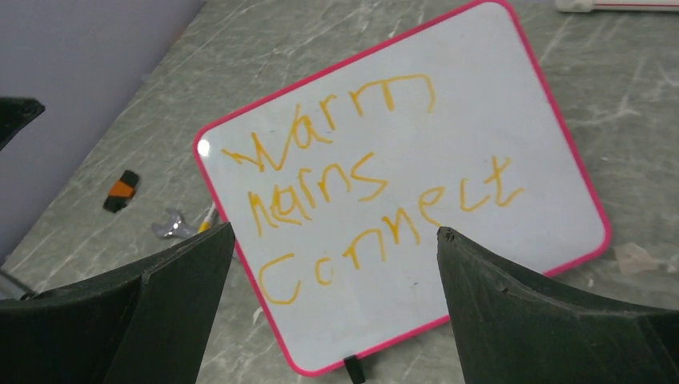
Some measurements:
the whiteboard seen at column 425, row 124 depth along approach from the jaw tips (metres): 0.190
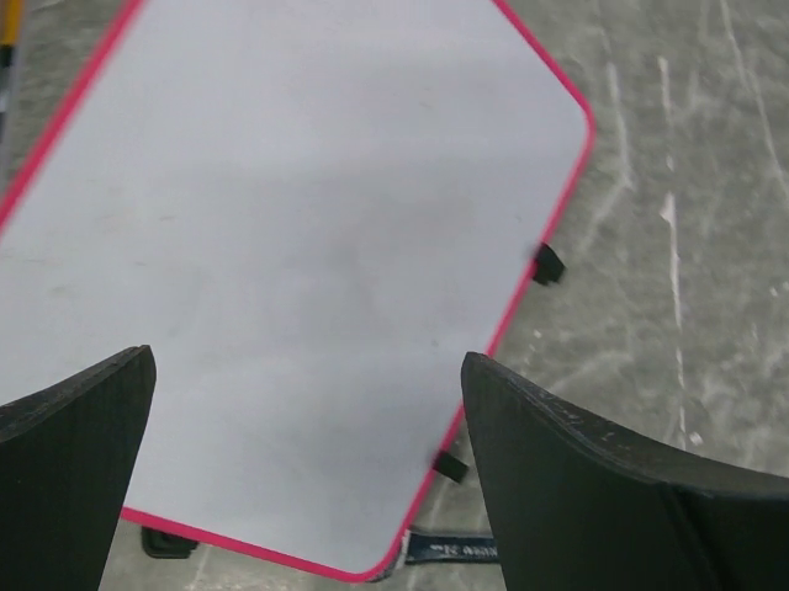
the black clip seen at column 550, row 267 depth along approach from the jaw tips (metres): 0.162
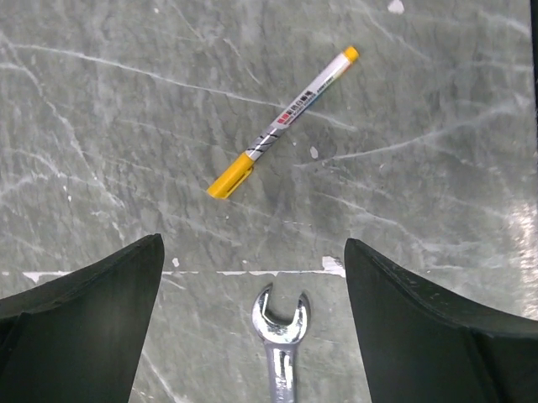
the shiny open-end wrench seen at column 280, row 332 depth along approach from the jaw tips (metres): 0.013
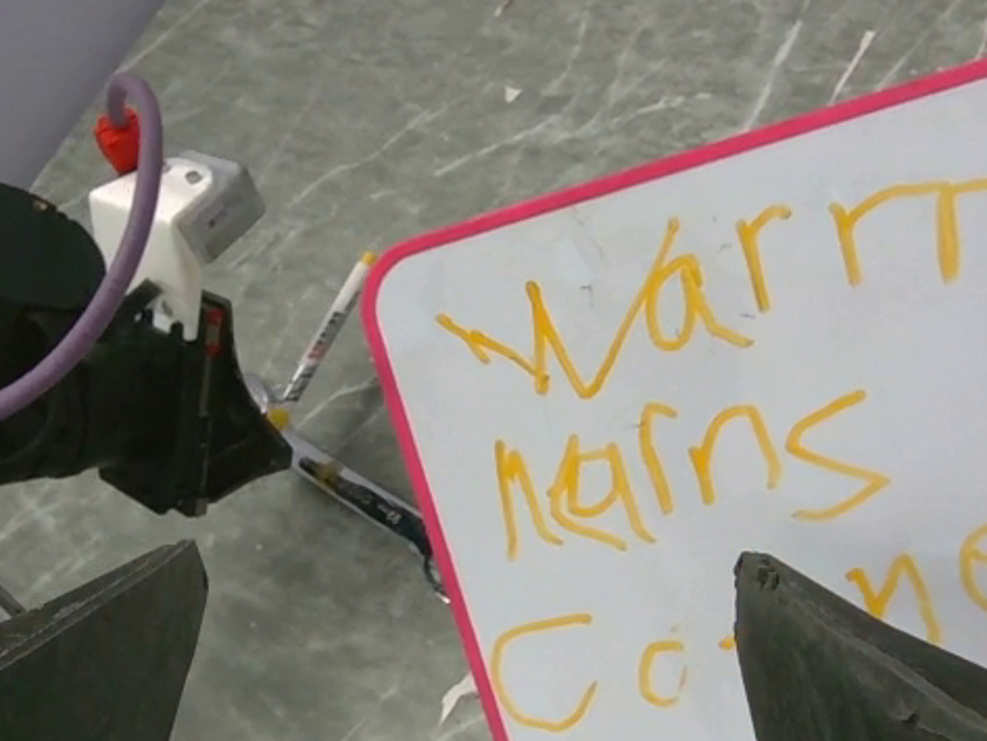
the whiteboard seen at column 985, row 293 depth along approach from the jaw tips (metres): 0.153
